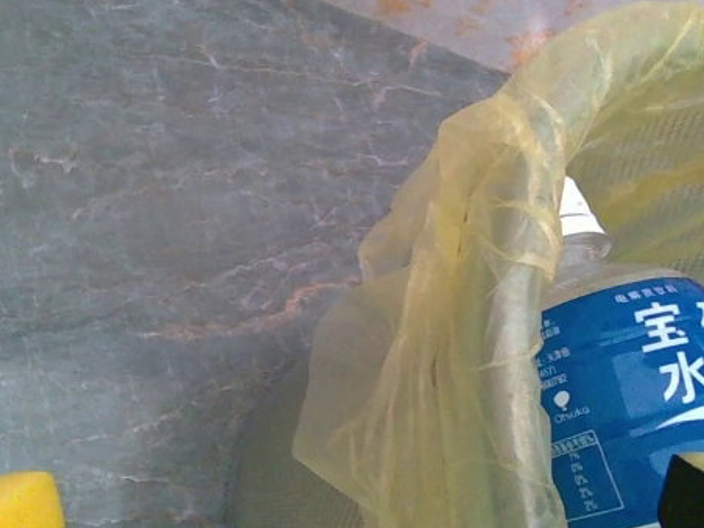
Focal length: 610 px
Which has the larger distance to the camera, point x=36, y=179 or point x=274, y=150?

point x=274, y=150

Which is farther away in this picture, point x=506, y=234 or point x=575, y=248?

point x=575, y=248

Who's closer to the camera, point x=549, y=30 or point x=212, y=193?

point x=212, y=193

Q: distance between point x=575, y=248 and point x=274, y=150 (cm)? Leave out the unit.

31.6

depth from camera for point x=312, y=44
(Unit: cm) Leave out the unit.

49.7

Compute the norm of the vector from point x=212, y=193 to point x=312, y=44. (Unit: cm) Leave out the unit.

17.0

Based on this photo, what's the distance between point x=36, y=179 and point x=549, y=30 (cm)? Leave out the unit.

43.9

